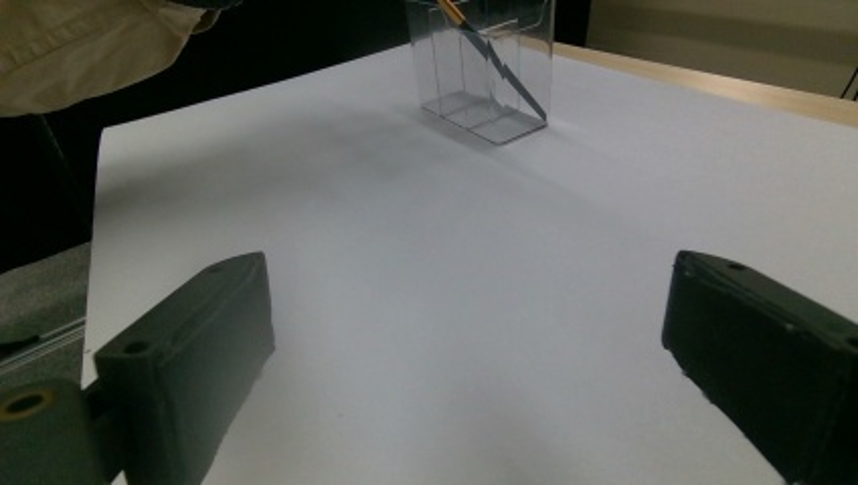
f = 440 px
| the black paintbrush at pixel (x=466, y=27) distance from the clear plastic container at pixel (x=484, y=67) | 3.4 cm. |
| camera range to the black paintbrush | 32.9 cm. |
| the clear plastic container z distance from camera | 32.8 cm. |
